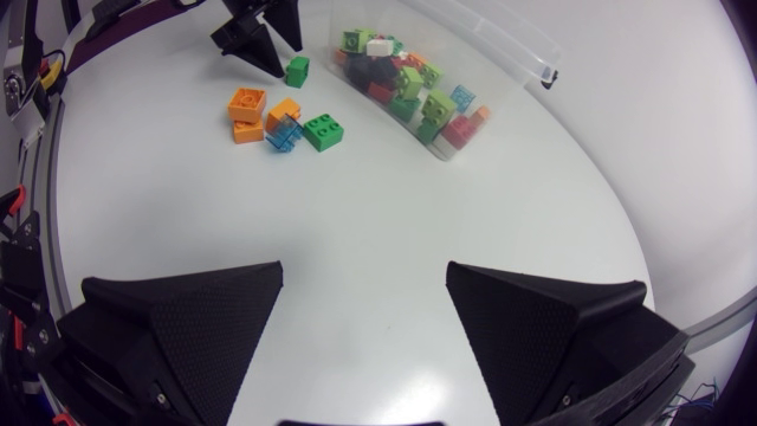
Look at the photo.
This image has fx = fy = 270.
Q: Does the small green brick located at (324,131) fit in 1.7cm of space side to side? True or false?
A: false
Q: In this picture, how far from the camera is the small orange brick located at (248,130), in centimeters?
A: 25.3
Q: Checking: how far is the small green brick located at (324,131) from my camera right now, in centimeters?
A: 27.4
